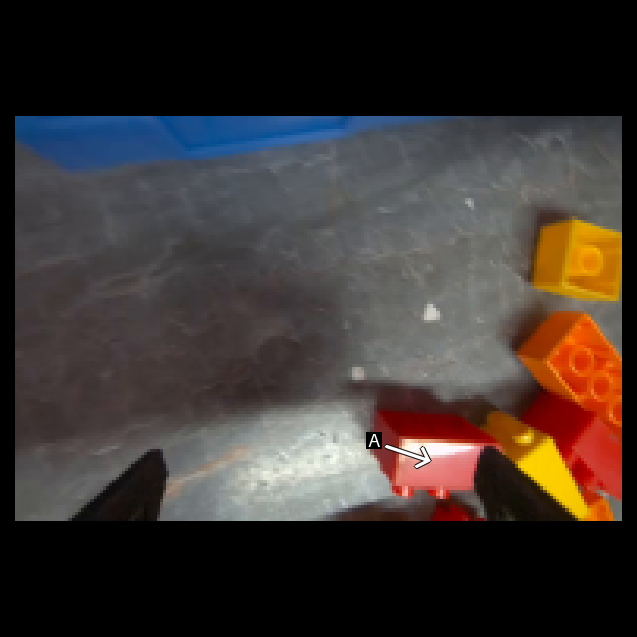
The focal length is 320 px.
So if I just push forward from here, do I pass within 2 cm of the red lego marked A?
No

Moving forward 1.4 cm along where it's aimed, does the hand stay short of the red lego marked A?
Yes

